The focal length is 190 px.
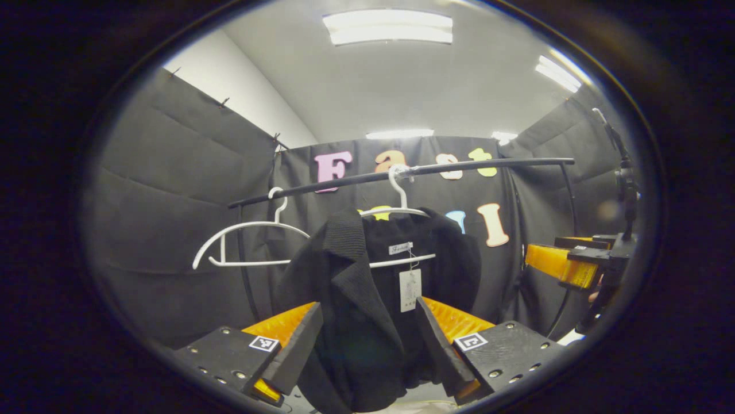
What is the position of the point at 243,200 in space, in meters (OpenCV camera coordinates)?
(-0.359, -0.030, 0.449)

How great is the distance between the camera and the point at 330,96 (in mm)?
1919

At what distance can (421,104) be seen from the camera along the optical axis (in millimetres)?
2101

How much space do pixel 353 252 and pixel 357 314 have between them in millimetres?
101

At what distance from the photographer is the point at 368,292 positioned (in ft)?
0.639

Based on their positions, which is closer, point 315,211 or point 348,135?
point 315,211

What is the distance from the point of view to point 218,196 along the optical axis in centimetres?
76.4

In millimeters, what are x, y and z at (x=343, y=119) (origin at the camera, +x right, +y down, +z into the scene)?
(-346, -1530, 2413)

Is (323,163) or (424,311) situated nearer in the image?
(424,311)

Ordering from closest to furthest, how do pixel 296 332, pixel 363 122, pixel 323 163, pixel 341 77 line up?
pixel 296 332 < pixel 323 163 < pixel 341 77 < pixel 363 122

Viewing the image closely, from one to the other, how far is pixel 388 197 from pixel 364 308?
993 millimetres

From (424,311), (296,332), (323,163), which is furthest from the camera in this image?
(323,163)

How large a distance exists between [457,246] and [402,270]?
0.114 metres

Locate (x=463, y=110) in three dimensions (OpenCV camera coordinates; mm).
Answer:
(1422, -1649, 2040)

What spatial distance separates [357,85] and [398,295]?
2.430 metres

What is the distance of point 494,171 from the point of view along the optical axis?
3.153 feet

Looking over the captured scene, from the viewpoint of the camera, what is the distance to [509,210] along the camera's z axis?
2.897 ft

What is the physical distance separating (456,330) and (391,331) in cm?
15.2

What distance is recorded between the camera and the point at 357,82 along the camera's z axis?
68.03 inches

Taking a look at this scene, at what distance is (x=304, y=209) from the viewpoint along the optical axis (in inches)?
46.61

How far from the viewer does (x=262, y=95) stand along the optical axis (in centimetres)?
132.5

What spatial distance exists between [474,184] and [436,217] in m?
0.902

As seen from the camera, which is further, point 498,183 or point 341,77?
point 341,77
